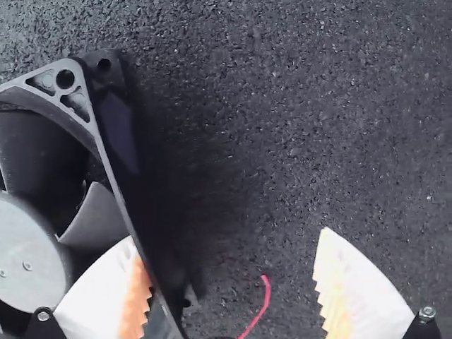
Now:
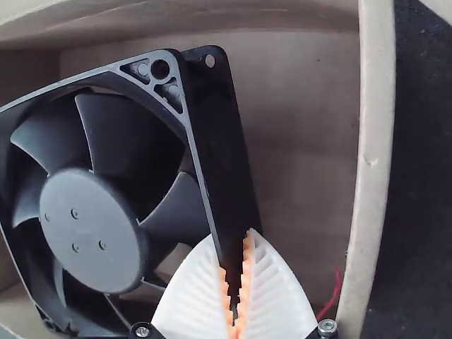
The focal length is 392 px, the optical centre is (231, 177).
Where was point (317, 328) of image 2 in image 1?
on the gripper
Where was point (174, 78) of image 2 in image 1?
moved
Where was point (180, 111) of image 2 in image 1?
moved
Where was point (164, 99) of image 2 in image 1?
moved
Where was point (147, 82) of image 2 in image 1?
moved
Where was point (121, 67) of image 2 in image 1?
moved
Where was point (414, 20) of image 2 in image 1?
out of view
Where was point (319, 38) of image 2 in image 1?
out of view
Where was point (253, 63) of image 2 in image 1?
out of view
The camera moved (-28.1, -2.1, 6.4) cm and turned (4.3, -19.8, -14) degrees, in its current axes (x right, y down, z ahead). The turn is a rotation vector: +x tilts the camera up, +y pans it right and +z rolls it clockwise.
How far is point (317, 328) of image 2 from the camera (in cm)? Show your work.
In image 1: it moves with the camera, so can't triangulate
Depth ≈ 9.8 cm
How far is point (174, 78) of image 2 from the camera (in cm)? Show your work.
In image 1: it moved, so can't triangulate
Depth ≈ 11.0 cm
